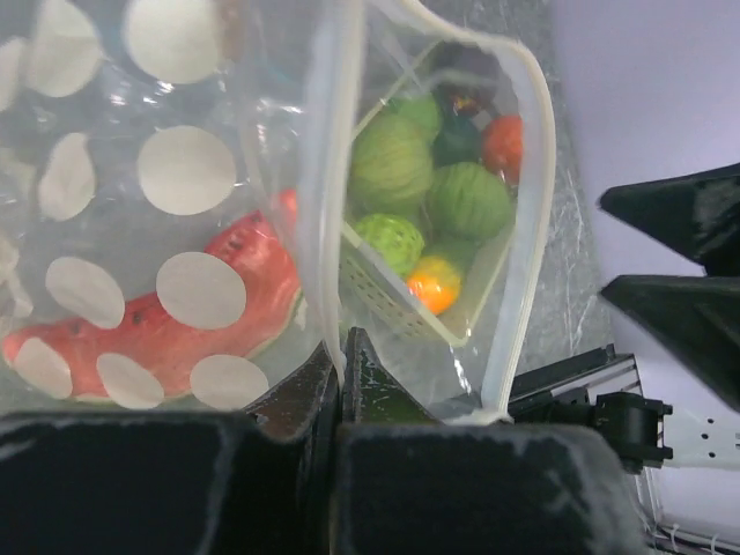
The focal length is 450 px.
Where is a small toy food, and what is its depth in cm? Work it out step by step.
Position in the image: (397, 239)
Edges: (371, 215), (416, 261)
Apparent size = √((416 − 371)² + (261 − 215)²) = 64 px
Actual size ≈ 6.1 cm
Distance = focal length × actual size / apparent size = 450 × 6.1 / 64 = 42.9 cm
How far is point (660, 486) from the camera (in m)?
0.787
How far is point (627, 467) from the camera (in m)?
0.501
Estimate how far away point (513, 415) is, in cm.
58.1
